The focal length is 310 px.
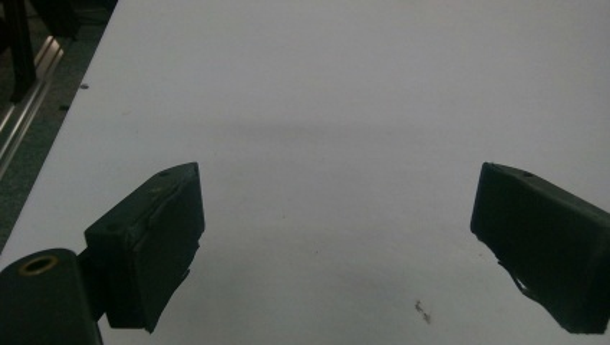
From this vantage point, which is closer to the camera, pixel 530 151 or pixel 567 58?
pixel 530 151

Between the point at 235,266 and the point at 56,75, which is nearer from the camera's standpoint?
the point at 235,266

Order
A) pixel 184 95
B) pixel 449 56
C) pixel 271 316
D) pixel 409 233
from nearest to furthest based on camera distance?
pixel 271 316
pixel 409 233
pixel 184 95
pixel 449 56

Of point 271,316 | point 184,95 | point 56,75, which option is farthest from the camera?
point 56,75

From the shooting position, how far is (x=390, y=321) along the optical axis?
116 mm

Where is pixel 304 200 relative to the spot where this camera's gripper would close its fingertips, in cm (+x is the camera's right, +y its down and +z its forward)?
(-1.0, 1.1, 3.0)

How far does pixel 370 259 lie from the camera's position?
12.9cm

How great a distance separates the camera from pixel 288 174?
0.486 ft

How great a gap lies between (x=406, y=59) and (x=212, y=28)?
13.1 centimetres

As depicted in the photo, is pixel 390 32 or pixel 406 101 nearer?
pixel 406 101

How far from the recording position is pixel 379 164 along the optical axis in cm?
15.6

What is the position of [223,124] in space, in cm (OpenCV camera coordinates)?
(-4.2, -2.5, 16.1)

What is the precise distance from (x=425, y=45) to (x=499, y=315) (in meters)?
0.176

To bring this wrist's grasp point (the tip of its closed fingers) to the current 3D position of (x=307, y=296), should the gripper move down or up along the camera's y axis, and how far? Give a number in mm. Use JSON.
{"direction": "down", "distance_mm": 45}

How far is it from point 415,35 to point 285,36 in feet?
0.309

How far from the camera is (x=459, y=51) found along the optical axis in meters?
0.219

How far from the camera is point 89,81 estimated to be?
0.556 ft

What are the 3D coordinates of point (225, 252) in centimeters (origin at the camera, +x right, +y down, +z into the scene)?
(-3.2, 3.2, 12.5)

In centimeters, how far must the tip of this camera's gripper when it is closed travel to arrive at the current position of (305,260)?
3.8

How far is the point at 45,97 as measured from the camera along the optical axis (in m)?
1.155

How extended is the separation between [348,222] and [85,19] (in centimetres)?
164.1

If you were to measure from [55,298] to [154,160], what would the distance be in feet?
0.341

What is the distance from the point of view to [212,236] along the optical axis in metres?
0.128

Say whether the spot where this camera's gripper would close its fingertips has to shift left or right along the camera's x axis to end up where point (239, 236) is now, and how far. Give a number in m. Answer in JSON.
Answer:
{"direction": "left", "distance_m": 0.037}

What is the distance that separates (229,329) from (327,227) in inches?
2.14

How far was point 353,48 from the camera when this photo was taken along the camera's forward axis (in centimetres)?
20.9

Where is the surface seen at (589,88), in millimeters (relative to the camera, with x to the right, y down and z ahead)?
(192, -57, 210)
